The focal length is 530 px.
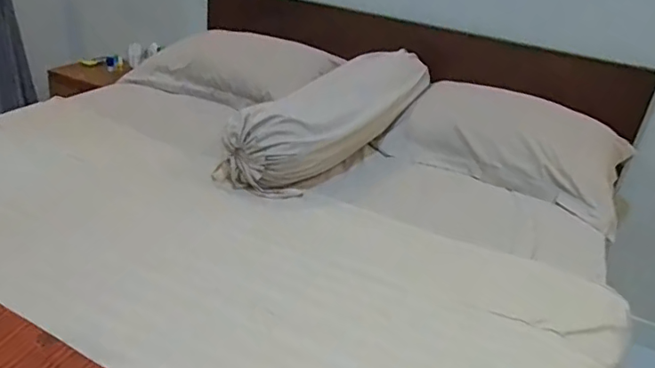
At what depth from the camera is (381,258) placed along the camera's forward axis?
3.542 ft

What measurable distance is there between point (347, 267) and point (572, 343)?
0.416 m

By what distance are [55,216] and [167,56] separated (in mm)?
696

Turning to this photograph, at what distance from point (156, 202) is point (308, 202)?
24.82 inches

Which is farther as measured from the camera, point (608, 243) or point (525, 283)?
point (608, 243)

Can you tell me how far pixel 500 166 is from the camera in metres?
1.419

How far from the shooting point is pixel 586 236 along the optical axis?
3.967ft

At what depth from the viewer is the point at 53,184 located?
134.5cm

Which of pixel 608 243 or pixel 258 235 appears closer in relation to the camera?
pixel 258 235

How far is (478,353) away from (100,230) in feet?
3.571

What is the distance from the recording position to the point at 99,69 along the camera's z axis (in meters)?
2.418

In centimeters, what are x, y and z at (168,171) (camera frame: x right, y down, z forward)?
(-48.9, -4.0, 161.7)

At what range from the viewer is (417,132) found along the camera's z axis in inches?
58.39

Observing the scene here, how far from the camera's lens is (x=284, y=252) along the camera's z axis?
39.86 inches

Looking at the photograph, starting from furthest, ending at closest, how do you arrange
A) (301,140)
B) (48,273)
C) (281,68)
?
(281,68), (48,273), (301,140)

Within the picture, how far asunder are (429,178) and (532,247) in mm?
319

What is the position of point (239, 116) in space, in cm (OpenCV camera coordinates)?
(-20.1, -15.6, 120.8)

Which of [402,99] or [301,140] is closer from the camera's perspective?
[301,140]

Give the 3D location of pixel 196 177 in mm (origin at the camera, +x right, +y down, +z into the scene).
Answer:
(-421, -21, 1685)

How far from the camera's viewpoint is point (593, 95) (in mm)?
2185

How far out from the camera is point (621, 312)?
39.40 inches

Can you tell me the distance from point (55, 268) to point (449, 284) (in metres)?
1.037

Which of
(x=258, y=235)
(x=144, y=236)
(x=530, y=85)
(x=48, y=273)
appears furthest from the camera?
(x=530, y=85)
